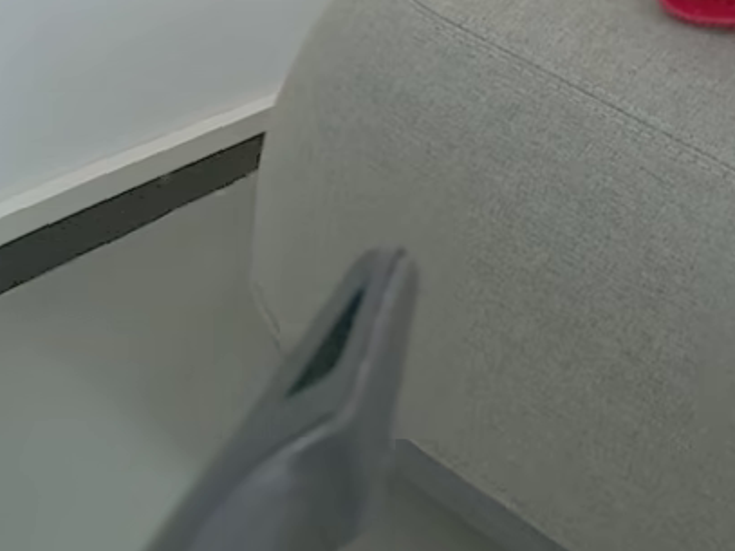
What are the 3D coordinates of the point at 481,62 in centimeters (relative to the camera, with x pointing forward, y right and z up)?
(38.4, 5.0, 9.4)

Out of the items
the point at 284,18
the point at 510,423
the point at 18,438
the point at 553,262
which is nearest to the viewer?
the point at 553,262

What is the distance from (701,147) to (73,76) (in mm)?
436

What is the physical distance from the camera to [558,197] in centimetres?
36.6

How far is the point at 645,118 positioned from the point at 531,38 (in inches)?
2.56

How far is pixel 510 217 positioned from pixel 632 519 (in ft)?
0.502

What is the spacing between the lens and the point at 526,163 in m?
0.372

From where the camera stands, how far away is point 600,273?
0.361 m

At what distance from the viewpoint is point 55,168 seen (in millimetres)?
656

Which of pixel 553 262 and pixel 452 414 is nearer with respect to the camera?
pixel 553 262

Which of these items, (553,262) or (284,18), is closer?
(553,262)

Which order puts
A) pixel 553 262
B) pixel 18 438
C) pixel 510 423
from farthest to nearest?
pixel 18 438, pixel 510 423, pixel 553 262

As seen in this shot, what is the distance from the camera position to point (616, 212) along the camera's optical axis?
1.159ft

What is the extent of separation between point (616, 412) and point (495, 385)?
63 mm

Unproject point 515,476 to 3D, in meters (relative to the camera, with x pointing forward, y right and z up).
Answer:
(0.439, 0.074, -0.100)

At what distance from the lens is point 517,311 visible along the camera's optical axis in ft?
1.289

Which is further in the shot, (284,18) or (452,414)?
(284,18)

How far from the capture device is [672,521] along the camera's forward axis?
38.4 cm

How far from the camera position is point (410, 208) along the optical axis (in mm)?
411

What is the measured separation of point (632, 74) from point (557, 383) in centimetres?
14.2

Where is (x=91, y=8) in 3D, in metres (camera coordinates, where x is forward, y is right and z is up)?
(0.599, -0.173, 0.172)

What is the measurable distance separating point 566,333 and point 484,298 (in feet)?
0.138

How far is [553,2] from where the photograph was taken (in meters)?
0.389
